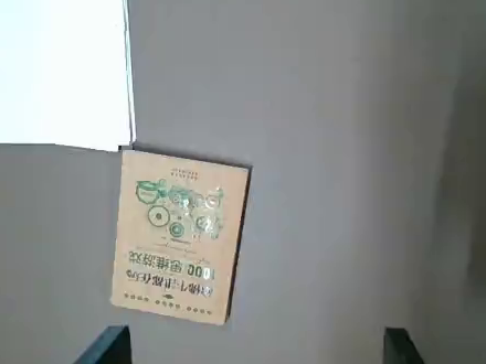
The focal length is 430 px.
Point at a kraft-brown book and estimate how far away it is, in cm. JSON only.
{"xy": [182, 237], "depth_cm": 59.3}
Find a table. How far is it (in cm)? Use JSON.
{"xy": [314, 255], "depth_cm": 60.3}
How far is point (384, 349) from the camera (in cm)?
13.6
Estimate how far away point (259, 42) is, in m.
0.550
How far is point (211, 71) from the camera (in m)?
0.561
